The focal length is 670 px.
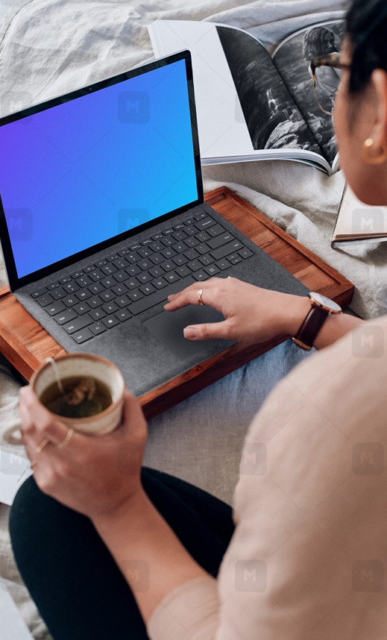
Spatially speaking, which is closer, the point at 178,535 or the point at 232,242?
the point at 178,535

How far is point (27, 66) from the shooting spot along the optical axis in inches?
50.0

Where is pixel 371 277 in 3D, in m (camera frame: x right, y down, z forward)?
(0.27, -0.06, 1.02)

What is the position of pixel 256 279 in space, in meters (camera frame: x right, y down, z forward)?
(0.09, -0.06, 0.97)

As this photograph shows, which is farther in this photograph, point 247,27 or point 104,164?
point 247,27

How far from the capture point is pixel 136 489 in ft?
2.12

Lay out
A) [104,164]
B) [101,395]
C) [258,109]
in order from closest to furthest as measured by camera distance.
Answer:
[101,395] → [104,164] → [258,109]

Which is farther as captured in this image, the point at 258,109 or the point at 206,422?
the point at 258,109

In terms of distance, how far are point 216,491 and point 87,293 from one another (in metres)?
0.32

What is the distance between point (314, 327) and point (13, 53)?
817 mm

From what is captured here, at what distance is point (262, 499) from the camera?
53 cm

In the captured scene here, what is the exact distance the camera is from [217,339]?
88 centimetres

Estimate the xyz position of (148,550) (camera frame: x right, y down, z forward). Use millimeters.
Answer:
(-43, 216, 625)

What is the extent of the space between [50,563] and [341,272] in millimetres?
605

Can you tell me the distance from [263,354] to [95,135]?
39 centimetres

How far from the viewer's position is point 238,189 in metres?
1.14

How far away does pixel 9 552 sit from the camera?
0.79 metres

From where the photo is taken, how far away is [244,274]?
972 millimetres

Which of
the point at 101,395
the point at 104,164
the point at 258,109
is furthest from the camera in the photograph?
the point at 258,109

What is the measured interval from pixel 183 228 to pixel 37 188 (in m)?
0.24

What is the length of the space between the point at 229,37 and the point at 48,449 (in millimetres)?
921

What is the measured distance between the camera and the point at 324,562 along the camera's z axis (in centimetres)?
49

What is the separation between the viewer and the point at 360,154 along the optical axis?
59 centimetres
